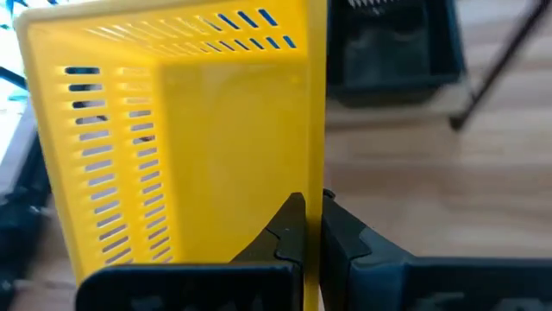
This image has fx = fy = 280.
For this photo, is pixel (404, 31) or pixel (10, 225) closer to the camera? Answer in JSON. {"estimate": "pixel (404, 31)"}
If I'm looking through this camera, how far away is pixel (492, 179), in cm? Answer in JSON. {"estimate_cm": 28.0}
How far does the camera sit from pixel (375, 106), in cm? Answer in JSON. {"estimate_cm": 34.3}
Quick one: pixel (463, 171) nearer the lens than pixel (92, 224)? Answer in JSON. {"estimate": false}
Find the depth of pixel (421, 254). (Unit: cm) Answer in JSON. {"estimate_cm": 27.5}
